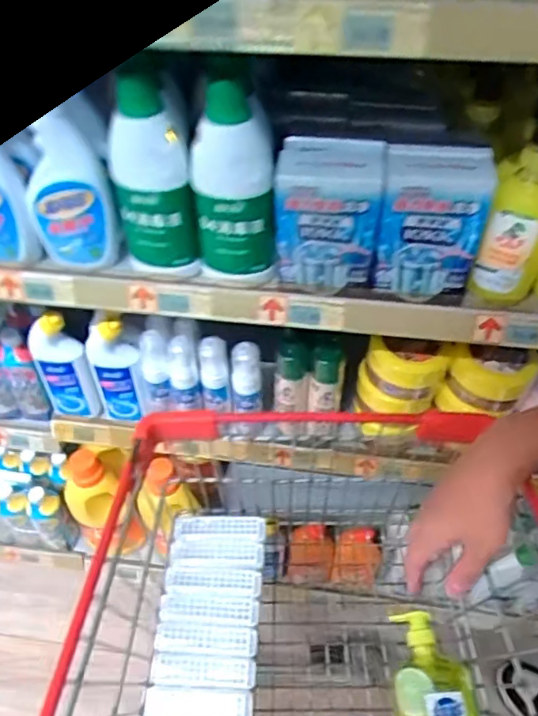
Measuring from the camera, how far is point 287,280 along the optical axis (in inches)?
26.19

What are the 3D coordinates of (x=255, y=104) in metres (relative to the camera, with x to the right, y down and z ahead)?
(-0.013, -0.243, 0.538)

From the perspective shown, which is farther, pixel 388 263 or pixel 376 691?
pixel 376 691

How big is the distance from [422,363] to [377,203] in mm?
281

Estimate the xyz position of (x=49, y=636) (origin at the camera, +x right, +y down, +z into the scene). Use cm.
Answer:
(-47.3, 60.0, 120.7)

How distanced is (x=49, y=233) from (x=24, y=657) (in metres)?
0.97

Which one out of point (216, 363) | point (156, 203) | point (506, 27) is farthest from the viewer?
point (216, 363)

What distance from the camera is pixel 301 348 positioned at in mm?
804

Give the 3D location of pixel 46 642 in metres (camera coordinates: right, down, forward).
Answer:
(-0.476, 0.609, 1.197)

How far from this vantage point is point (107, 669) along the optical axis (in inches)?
43.72

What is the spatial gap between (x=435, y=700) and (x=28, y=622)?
951mm

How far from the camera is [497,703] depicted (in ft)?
3.70

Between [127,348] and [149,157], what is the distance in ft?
1.12

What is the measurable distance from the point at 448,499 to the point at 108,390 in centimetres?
58.9

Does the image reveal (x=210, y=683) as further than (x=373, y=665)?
No

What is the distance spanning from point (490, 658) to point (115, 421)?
0.85 meters

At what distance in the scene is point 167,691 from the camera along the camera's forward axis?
2.069 ft

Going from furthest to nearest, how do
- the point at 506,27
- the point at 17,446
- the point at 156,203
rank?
the point at 17,446 → the point at 156,203 → the point at 506,27

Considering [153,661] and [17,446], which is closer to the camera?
[153,661]

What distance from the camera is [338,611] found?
2.508ft

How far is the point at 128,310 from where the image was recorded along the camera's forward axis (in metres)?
0.72

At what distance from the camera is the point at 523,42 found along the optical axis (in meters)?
0.42

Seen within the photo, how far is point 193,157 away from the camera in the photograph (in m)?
0.59
